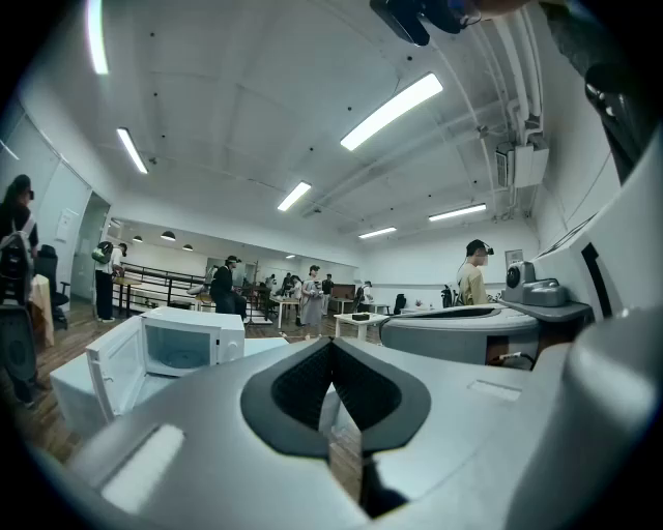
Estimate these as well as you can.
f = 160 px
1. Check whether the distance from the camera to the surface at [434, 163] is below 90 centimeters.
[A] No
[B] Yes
[A] No
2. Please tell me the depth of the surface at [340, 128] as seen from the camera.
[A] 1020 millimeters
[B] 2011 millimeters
[B] 2011 millimeters
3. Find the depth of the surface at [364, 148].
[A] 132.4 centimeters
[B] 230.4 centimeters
[B] 230.4 centimeters
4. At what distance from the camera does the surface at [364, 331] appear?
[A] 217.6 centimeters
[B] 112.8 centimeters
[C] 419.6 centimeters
[A] 217.6 centimeters
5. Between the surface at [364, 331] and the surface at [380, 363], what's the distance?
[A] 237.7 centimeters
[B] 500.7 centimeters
[A] 237.7 centimeters
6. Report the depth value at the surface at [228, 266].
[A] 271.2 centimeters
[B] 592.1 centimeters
[A] 271.2 centimeters
